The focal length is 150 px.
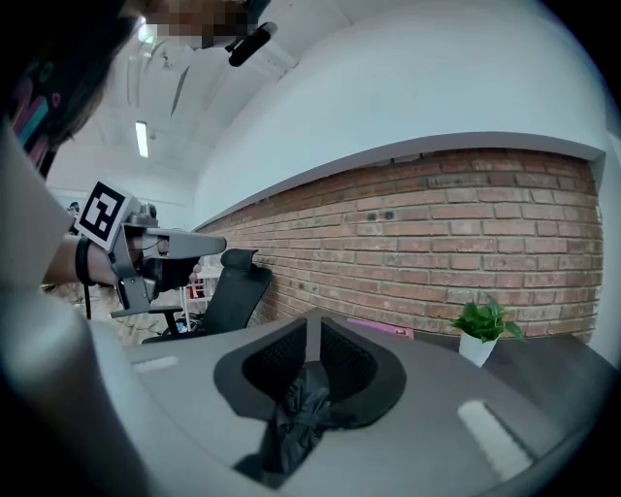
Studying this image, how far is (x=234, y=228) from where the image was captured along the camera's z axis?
1424mm

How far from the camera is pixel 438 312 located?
392mm

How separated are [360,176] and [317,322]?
0.649 meters

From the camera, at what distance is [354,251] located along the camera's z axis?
61.0cm

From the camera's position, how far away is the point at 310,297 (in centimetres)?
74.7

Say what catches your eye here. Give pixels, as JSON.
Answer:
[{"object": "umbrella", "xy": [296, 417]}]

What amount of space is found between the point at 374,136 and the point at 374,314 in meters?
0.676

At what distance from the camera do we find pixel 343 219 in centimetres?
65.0

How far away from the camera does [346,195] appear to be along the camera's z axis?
64.1cm

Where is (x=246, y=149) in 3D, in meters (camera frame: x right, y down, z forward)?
(-0.582, -0.847, 1.085)

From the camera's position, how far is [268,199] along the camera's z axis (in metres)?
1.036

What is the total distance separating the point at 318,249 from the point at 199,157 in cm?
369.4

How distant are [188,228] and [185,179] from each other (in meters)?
1.276

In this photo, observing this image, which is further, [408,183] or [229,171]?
[229,171]

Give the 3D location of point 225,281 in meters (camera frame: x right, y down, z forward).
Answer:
(-0.653, 0.267, 0.980)

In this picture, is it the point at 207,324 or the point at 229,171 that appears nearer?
the point at 207,324

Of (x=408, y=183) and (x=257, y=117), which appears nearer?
(x=408, y=183)

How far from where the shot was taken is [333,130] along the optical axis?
1.747 ft
